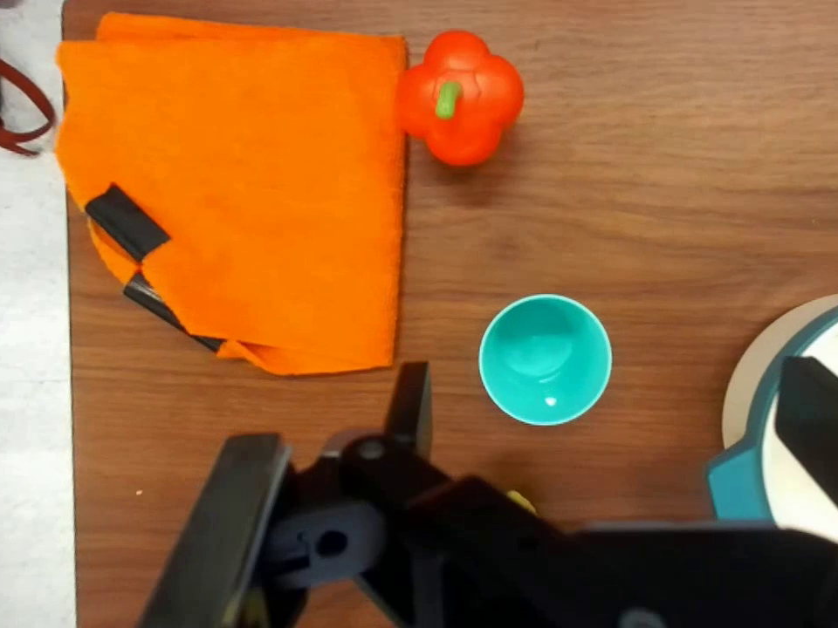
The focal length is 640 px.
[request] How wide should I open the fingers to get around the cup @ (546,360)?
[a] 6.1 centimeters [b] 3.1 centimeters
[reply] [a] 6.1 centimeters
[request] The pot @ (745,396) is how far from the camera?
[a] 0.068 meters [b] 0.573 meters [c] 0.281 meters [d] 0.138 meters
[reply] [c] 0.281 meters
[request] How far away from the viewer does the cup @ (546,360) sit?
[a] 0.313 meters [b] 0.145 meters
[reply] [a] 0.313 meters
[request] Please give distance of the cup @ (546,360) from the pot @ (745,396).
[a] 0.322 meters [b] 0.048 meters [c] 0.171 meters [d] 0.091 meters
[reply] [d] 0.091 meters
